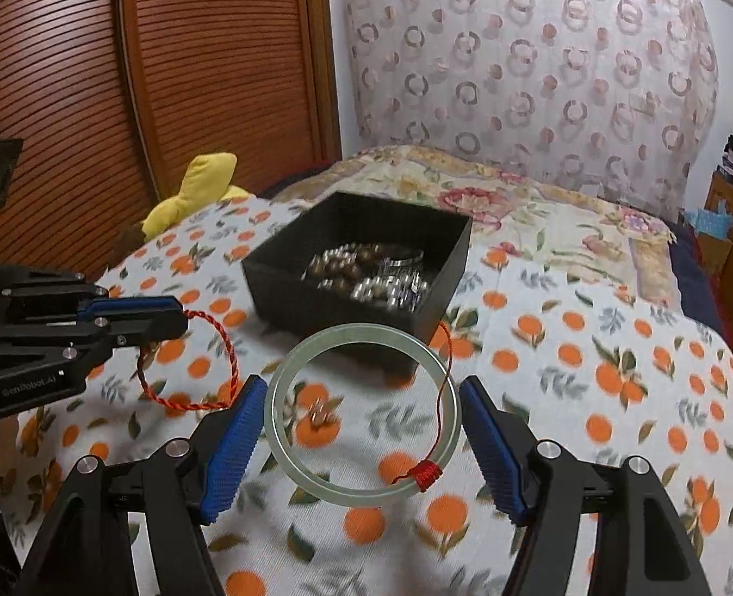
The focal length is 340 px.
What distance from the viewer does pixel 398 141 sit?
81.55 inches

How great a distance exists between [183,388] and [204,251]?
0.620 feet

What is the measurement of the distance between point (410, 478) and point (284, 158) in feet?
4.035

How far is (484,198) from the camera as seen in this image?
41.69 inches

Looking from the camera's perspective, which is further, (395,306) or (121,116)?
(121,116)

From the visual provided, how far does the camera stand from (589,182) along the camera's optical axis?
1.579 meters

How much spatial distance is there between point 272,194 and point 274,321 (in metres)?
0.916

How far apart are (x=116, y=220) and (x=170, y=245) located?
0.537m

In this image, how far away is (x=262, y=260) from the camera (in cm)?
23.7

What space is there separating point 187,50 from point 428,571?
108.7cm

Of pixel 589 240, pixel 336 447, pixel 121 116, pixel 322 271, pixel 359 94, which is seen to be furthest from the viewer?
pixel 359 94

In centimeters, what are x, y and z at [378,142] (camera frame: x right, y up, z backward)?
(8.3, 107.2, -214.8)

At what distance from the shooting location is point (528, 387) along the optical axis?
0.634 ft

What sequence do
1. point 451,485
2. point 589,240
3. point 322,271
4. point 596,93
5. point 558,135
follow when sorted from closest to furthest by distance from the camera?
point 451,485, point 322,271, point 589,240, point 596,93, point 558,135

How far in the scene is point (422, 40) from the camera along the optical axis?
1.553m

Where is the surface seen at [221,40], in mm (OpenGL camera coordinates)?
(-428, 767, -705)

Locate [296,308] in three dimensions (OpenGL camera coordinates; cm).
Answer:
(-4.6, -0.7, -21.7)

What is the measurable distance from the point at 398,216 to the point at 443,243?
0.045 m

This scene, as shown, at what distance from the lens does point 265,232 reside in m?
0.367

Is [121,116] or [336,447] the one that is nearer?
[336,447]

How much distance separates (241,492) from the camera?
0.152m

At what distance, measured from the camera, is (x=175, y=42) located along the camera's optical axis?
0.588 meters

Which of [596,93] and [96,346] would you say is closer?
[96,346]
